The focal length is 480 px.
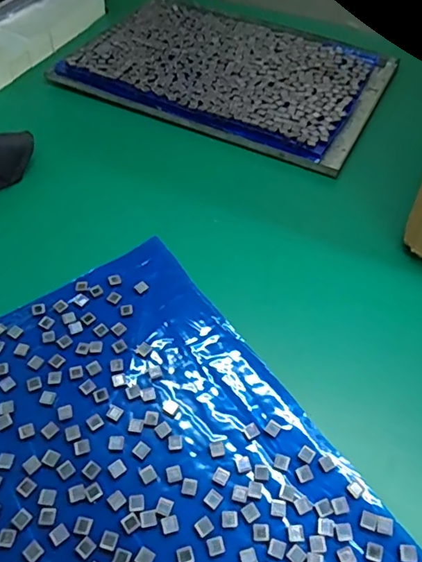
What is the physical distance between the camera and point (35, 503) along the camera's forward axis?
200mm

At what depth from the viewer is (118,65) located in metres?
0.394

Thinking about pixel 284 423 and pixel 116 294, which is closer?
pixel 284 423

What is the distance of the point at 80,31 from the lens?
1.495 ft

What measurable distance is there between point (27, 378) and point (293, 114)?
10.27 inches

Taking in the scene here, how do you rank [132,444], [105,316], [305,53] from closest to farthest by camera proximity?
[132,444], [105,316], [305,53]

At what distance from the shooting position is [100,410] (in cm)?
22.5

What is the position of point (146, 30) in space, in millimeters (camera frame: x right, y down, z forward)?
(-57, -222, 430)

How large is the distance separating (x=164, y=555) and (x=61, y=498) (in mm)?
49

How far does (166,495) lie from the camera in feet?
0.664

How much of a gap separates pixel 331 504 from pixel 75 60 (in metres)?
0.368

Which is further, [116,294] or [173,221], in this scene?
[173,221]

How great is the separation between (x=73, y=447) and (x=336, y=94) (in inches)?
12.51

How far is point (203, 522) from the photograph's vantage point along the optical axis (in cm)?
19.6

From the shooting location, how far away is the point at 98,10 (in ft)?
1.544

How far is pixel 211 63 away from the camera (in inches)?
15.84

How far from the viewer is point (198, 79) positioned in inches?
15.19

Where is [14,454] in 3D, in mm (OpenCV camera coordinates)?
(-85, 76, 212)

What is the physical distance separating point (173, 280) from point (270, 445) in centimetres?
10.5

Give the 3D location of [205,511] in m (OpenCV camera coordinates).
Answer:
(-0.002, 0.095, 0.200)

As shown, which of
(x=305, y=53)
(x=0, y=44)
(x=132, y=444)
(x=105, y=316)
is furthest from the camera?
(x=305, y=53)

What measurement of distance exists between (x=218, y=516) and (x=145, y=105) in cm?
29.3

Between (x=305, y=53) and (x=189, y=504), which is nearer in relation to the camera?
(x=189, y=504)
